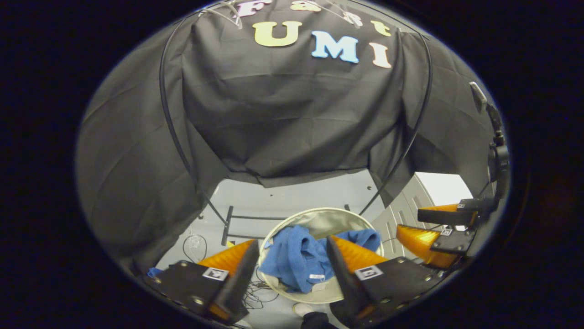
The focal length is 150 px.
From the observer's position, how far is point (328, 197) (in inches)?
45.05

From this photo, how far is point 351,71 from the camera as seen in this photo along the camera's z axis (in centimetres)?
75.2

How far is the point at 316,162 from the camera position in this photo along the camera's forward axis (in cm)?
124.0

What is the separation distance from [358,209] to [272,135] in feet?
3.069

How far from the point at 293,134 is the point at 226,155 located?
586 mm

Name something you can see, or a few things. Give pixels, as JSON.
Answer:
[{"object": "round pale laundry hamper", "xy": [319, 218]}, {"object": "blue garment", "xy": [299, 258]}]

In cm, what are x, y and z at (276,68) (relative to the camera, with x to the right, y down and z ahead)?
(-9.6, -70.4, 72.2)

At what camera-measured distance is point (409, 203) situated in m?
0.533

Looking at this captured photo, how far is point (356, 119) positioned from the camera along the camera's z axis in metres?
1.019

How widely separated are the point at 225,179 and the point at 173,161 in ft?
2.036

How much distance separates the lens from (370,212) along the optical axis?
103.4 cm

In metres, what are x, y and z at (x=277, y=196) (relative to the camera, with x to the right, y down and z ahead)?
(-0.118, 0.271, 1.172)

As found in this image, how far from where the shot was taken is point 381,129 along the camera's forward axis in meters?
1.070

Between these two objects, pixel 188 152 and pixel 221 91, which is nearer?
pixel 221 91

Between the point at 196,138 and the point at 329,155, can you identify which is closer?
the point at 196,138

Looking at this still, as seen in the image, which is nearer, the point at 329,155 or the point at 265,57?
the point at 265,57

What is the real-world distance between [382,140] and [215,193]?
1.643m

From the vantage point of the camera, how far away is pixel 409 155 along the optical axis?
33.36 inches
